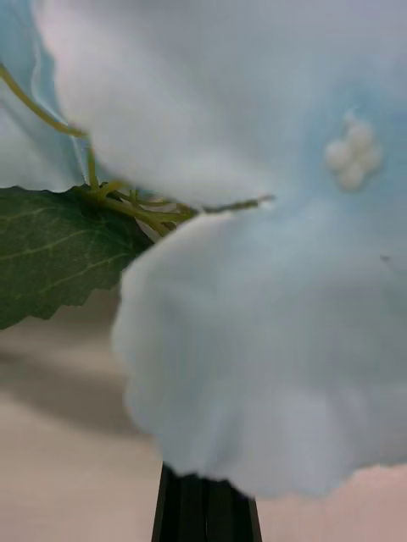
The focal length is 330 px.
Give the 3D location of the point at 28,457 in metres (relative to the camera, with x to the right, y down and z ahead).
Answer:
(-0.063, 0.068, 0.121)

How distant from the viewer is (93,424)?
119 millimetres

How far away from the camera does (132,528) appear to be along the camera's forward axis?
4.63 inches

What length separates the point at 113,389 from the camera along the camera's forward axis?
119 mm

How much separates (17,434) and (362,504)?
12.4 centimetres

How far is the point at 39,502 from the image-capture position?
0.395ft

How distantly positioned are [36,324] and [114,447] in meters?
0.053

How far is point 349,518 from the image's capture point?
0.369 ft

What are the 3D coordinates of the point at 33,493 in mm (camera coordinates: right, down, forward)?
(-61, 81, 121)

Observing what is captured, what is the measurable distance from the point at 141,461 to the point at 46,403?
4.0 cm

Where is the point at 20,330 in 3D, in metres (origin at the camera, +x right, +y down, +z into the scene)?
(-0.066, 0.022, 0.122)

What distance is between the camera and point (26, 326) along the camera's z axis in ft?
0.400

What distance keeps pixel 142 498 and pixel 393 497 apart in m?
0.087

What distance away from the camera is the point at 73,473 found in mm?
120

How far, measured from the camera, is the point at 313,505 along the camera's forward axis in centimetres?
11.3

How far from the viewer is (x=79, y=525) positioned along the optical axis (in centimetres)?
11.9
